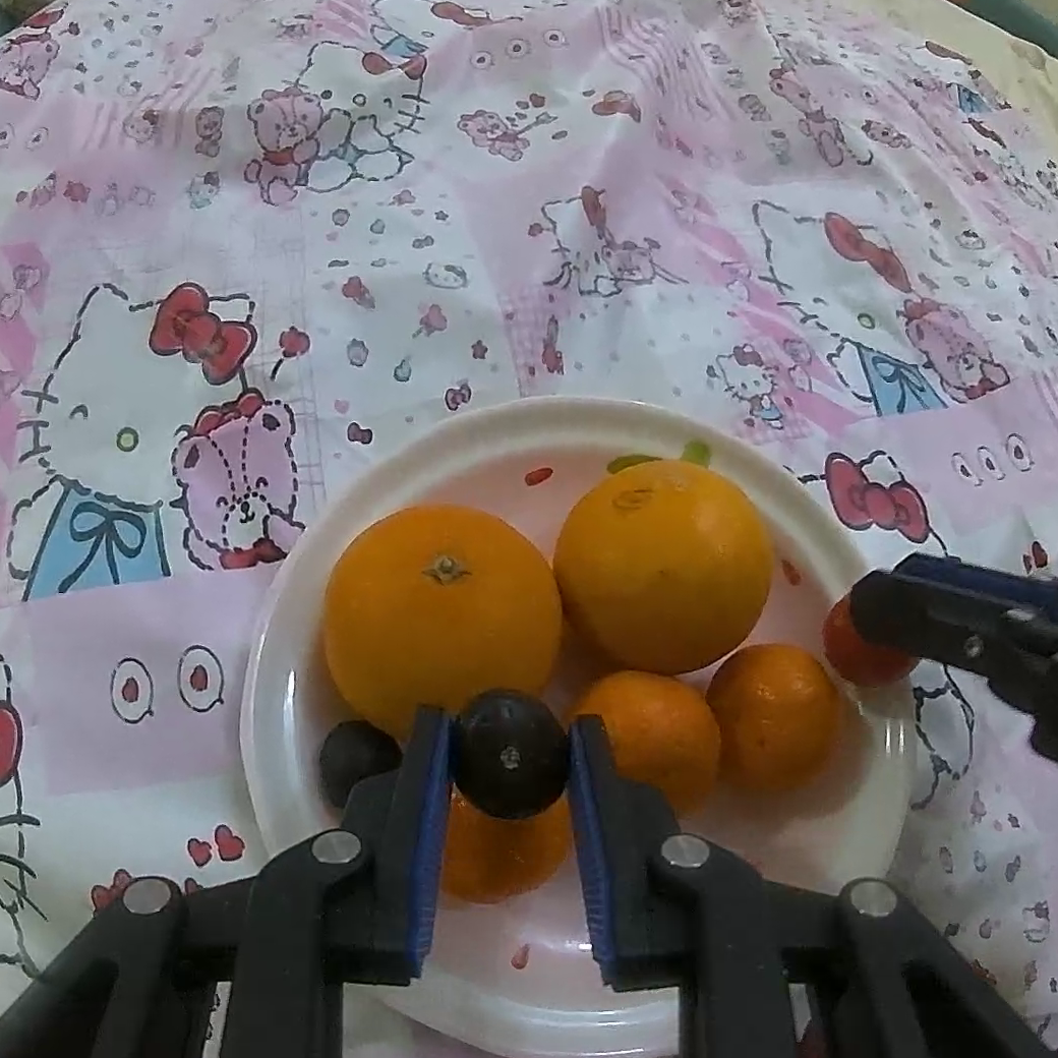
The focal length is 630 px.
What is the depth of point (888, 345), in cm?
24.0
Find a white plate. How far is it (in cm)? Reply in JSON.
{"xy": [550, 1010], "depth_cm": 13.4}
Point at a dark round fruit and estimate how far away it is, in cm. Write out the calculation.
Position in the image: (511, 753)
Opposite edges: (506, 819), (516, 692)
Size in the image = √((516 − 506)² + (819 − 692)²) = 127 px
Physical size ≈ 2.4 cm
Distance = focal length × physical size ÷ size in the image = 630 × 2.4 ÷ 127 = 11.9 cm
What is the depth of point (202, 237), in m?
0.22
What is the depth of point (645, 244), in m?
0.25
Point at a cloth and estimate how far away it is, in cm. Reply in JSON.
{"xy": [358, 183], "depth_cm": 24.0}
